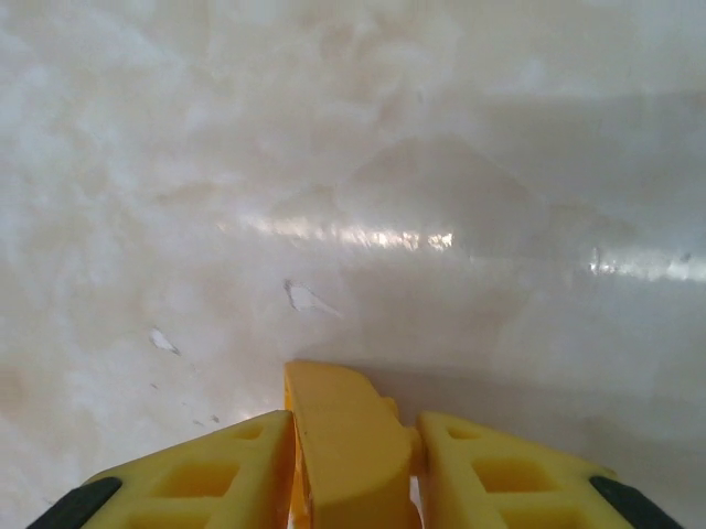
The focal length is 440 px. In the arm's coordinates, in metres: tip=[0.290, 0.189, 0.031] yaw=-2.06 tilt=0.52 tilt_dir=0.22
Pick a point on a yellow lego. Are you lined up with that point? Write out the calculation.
Yellow lego: pixel (339, 454)
Spot straight below the gripper: (356, 432)
Error right in the picture ≈ 0.004 m
Error up in the picture ≈ 0.005 m, after correcting for the viewing angle (in raw pixels, the point is below the landing spot)
Picture right, in the arm's axes = (cos(yaw), sin(yaw)) = (cos(-2.06), sin(-2.06)) = (-0.470, -0.883)
Picture up, in the arm's axes = (-sin(yaw), cos(yaw)) = (0.883, -0.470)
Move = error right × picture right + error up × picture up = 0.004 × (-0.470, -0.883) + 0.005 × (0.883, -0.470) = (0.003, -0.006) m
Goal = tip + move = (0.290, 0.189) + (0.003, -0.006) = (0.293, 0.183) m
Length of the move = √(0.003² + (-0.006)²) = 0.007 m
Lined up (within 0.02 m)? 0.007 < 0.02, so yes
